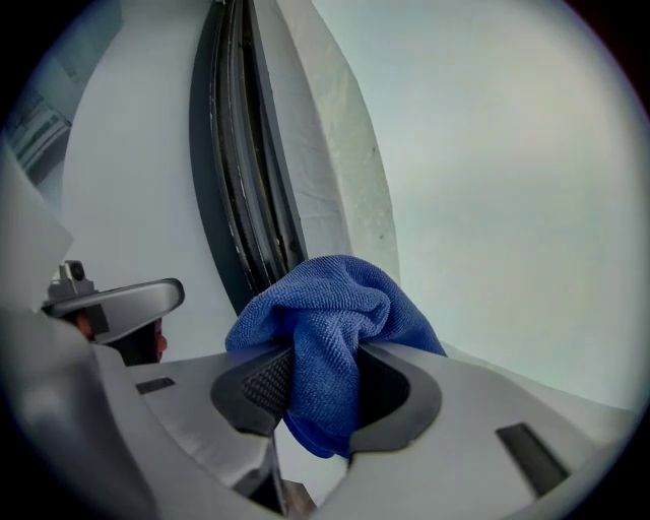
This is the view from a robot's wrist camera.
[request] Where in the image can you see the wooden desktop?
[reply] can't see any wooden desktop
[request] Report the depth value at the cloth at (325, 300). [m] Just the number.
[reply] 0.086
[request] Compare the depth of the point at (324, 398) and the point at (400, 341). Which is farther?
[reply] point at (400, 341)
